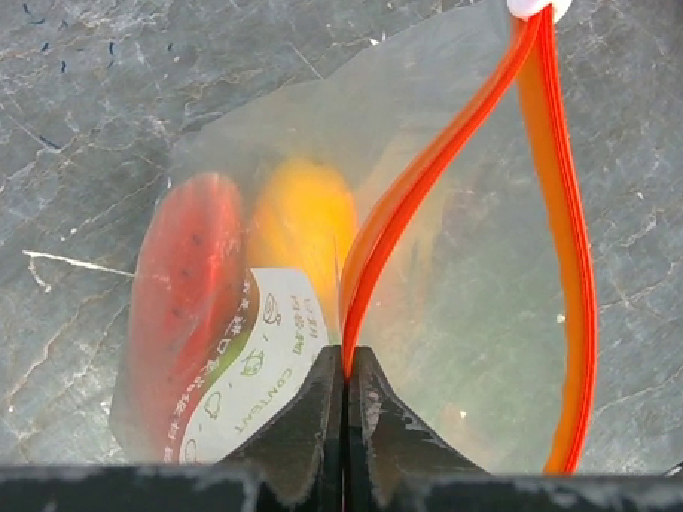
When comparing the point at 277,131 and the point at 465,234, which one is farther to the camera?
the point at 465,234

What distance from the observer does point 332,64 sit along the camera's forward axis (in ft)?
1.189

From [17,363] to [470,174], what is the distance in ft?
0.965

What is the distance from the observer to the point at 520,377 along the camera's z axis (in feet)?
1.294

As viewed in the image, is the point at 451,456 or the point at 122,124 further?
the point at 122,124

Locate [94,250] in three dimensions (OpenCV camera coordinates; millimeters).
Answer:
(-138, -3, 328)

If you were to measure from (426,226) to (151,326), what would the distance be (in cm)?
17.9

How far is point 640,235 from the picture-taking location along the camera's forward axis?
42.0 cm

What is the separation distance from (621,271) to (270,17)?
0.974ft

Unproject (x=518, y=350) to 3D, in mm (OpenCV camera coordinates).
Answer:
(122, 65, 394)

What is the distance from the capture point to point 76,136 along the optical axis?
0.326 m

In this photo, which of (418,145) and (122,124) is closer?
(122,124)

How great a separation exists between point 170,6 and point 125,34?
3.0 centimetres

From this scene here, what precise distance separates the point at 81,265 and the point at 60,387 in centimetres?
6.9

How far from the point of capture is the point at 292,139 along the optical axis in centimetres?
35.4

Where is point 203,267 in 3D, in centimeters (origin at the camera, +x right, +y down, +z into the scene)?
(-7.3, 0.6, 31.1)

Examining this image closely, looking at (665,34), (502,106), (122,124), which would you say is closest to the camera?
(122,124)

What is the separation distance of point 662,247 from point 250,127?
1.020 ft

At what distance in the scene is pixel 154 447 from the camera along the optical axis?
328 millimetres

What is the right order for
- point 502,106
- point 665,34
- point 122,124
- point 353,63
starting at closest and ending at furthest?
point 122,124, point 353,63, point 502,106, point 665,34

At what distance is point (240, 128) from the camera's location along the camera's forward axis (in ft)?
1.143

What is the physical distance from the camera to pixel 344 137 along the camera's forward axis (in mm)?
362

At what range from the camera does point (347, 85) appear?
365mm
